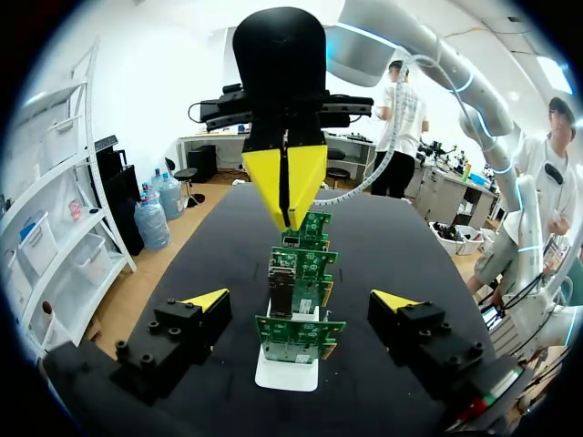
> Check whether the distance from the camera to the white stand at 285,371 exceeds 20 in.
No.
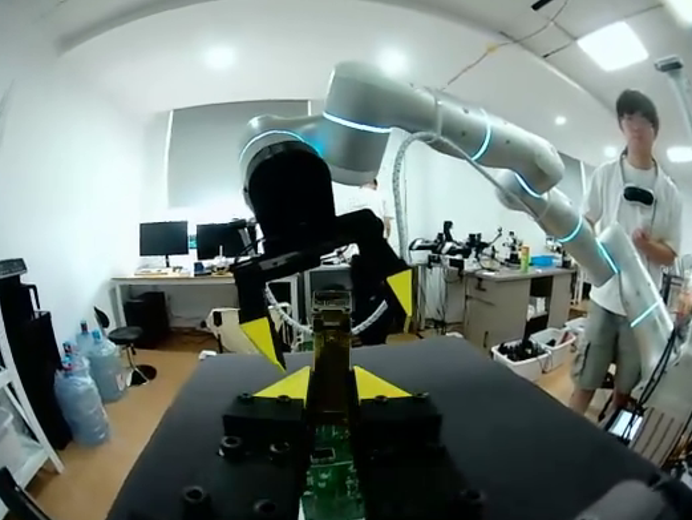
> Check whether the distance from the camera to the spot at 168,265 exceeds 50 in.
Yes.
